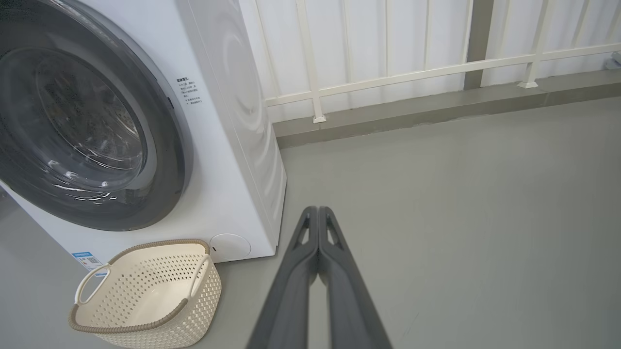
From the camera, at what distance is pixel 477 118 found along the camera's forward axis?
112.6 centimetres

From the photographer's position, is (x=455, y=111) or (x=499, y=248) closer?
(x=499, y=248)

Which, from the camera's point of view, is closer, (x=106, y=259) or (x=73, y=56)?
(x=73, y=56)

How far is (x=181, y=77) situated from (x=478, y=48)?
130.9 centimetres

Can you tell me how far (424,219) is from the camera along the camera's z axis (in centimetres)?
64.8

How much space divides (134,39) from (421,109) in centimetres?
114.4

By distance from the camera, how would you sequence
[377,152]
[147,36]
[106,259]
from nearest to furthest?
[147,36] < [106,259] < [377,152]

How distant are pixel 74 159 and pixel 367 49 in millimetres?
1127

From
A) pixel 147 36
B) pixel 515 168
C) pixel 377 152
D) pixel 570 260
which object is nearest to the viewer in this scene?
pixel 147 36

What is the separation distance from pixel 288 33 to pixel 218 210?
0.843 meters

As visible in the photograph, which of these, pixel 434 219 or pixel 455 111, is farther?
pixel 455 111

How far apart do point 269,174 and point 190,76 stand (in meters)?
0.335

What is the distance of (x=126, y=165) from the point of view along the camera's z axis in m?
0.514

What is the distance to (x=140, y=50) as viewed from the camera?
0.361 metres

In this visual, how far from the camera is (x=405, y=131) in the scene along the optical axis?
1154mm

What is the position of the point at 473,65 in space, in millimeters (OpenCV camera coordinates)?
(772, -508, 1097)

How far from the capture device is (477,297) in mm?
451

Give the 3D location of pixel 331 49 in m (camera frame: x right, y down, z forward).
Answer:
(0.099, -0.572, 1.090)

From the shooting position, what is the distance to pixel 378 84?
1.119 m

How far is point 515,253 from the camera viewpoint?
1.671 feet

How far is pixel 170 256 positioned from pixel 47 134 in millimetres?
380

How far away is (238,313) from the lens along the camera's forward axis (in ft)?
1.709

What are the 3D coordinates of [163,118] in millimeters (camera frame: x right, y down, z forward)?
(-236, -89, 381)
